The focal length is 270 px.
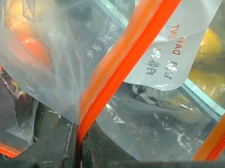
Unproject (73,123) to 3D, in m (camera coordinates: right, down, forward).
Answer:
(-0.017, 0.017, 0.115)

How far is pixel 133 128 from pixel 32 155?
350 mm

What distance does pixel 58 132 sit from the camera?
103 mm

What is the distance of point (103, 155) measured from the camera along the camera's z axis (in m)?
0.082

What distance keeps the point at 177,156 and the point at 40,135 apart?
20.9 cm

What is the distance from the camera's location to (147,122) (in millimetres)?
428

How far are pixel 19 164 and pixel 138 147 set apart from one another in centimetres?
39.6

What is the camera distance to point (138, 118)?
425 millimetres

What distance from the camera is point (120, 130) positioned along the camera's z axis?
0.416 metres

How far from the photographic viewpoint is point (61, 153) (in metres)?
0.083

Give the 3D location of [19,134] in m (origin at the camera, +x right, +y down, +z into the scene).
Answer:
(-0.133, 0.073, 0.378)

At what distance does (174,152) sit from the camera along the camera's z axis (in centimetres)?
42.3

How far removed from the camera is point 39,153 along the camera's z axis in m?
0.082

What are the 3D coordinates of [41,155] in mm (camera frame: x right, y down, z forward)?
(-21, 22, 80)

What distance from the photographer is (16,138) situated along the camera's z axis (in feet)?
1.236
